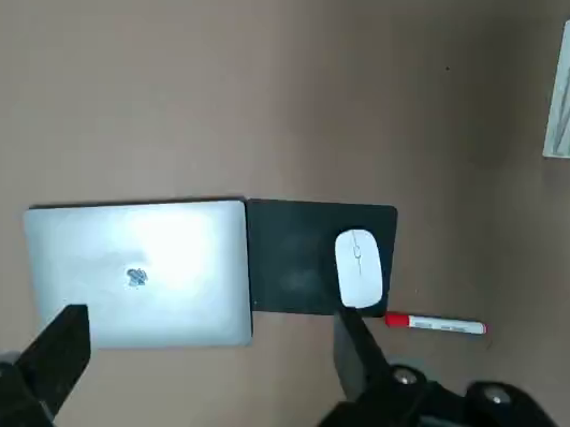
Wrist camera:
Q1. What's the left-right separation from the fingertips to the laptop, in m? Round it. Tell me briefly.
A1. Probably 0.11 m left.

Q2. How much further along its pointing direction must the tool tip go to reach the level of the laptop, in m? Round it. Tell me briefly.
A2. Approximately 0.40 m.

